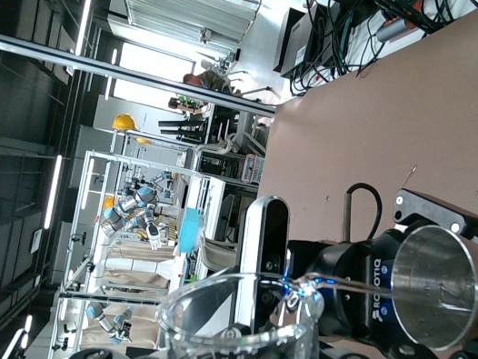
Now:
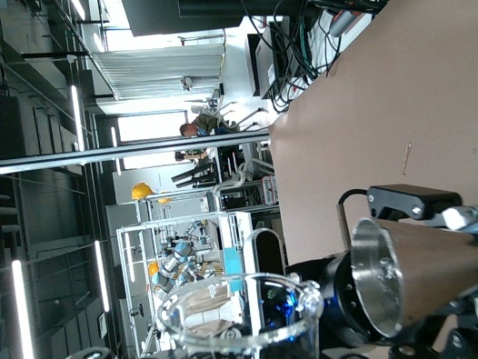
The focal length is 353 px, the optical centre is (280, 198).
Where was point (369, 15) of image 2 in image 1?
[421, 32]
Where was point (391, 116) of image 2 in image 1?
[406, 135]
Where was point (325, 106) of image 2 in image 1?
[343, 105]
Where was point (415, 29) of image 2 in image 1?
[463, 61]
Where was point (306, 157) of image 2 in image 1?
[305, 147]
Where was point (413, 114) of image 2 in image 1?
[429, 139]
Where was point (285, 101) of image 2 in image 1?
[304, 86]
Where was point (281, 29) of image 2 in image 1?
[328, 14]
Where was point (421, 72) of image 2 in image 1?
[452, 103]
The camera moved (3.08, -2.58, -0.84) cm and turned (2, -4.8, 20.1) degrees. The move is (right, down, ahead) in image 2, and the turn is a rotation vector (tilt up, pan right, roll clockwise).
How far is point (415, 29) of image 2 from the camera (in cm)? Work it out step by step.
Match in image 1: (463, 61)
Lens distortion: small
Without the rotation = (463, 61) rotated by (-2, 4.8, -20.1) degrees = (439, 9)
Shift in x = 439 - 415 = 24 px
Pixels from centre = 439 - 280 = 159 px
Depth = (focal length * move right - pixels from centre * move ahead) / shift = (353 * 3.08 - 159 * (-0.84)) / 24 = (1087.24 - (-133.56)) / 24 = 1220.8 / 24 = 50.9 cm
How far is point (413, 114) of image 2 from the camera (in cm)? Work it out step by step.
Match in image 1: (429, 139)
Lens distortion: small
Without the rotation = (429, 139) rotated by (-2, 4.8, -20.1) degrees = (435, 95)
Shift in x = 435 - 413 = 22 px
Pixels from centre = 435 - 280 = 155 px
Depth = (focal length * move right - pixels from centre * move ahead) / shift = (353 * 3.08 - 155 * (-0.84)) / 22 = (1087.24 - (-130.2)) / 22 = 1217.44 / 22 = 55.3 cm
